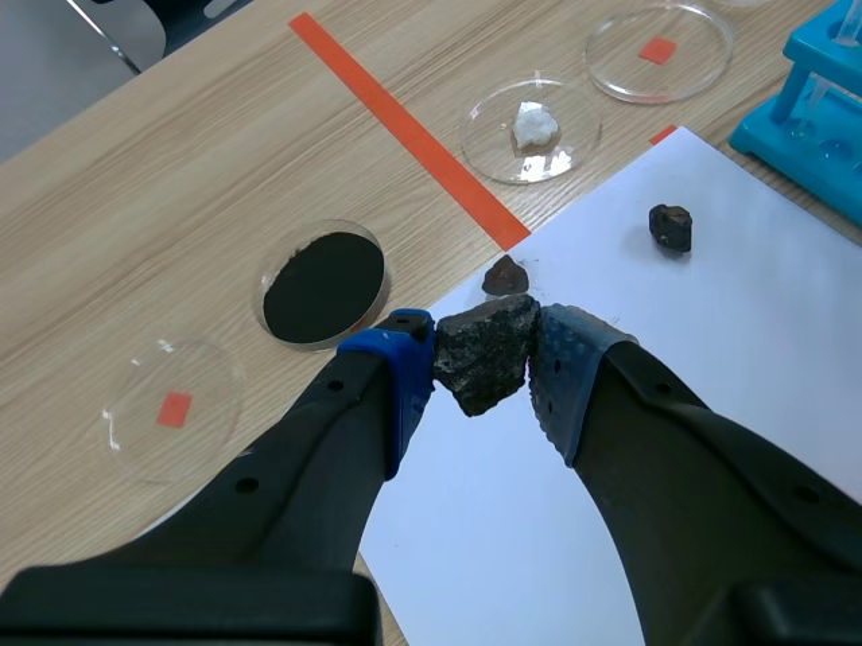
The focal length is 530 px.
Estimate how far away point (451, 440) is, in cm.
27.6
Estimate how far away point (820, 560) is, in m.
0.06
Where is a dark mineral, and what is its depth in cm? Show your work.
Pixel: (482, 349)
Edges: (434, 376), (536, 338)
Apparent span = √((536 − 434)² + (376 − 338)²) = 109 px
Actual span ≈ 2.7 cm
Distance from the camera = focal length × actual span ÷ apparent span = 530 × 2.7 ÷ 109 = 13.1 cm
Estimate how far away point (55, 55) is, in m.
0.94
